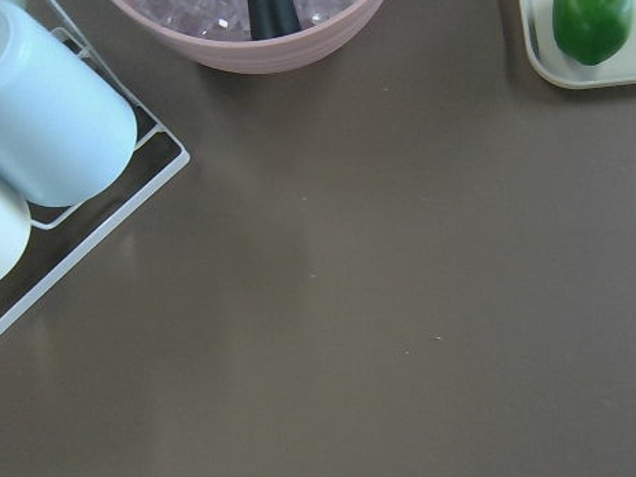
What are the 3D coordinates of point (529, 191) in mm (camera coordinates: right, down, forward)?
(140, -31, 415)

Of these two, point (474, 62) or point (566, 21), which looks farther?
point (474, 62)

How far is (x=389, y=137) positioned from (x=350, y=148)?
0.03m

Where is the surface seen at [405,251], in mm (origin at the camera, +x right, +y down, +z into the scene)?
(57, 8, 412)

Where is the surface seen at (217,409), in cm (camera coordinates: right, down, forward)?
(-6.2, 10.6, 39.7)

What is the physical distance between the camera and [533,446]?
377 millimetres

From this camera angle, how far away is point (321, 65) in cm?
44.7

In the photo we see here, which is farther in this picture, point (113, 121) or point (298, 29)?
point (298, 29)

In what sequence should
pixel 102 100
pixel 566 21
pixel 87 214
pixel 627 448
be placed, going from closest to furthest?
pixel 102 100 < pixel 627 448 < pixel 566 21 < pixel 87 214

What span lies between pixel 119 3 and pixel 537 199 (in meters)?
0.28

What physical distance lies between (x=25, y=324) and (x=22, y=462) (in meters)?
0.09

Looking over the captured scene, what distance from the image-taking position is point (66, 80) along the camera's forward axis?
314 millimetres

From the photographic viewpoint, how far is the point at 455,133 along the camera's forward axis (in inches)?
16.87

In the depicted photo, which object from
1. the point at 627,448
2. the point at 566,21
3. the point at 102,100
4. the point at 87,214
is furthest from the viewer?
the point at 87,214

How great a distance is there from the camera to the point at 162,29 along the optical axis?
36.7 centimetres

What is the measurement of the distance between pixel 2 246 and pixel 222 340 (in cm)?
13.7

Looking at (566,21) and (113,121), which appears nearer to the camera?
(113,121)

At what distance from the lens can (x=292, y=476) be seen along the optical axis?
38.4 cm

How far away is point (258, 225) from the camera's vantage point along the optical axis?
0.42m

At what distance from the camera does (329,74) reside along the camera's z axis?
0.45m

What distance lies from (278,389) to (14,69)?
0.740 feet

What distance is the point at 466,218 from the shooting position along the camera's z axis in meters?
0.41

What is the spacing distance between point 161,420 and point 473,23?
337 mm
